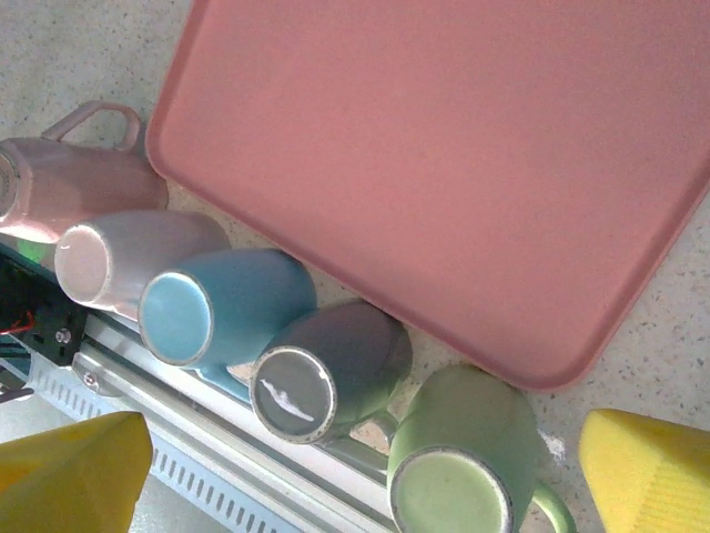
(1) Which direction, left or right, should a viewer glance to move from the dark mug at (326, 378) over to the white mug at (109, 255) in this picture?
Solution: left
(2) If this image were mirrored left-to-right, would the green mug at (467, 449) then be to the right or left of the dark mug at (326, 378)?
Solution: left
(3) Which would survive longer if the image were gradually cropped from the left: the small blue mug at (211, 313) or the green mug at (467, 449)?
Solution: the green mug
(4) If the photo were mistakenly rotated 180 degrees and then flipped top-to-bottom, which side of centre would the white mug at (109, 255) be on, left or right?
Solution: right
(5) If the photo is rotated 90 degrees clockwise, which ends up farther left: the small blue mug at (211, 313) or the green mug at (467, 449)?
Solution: the green mug
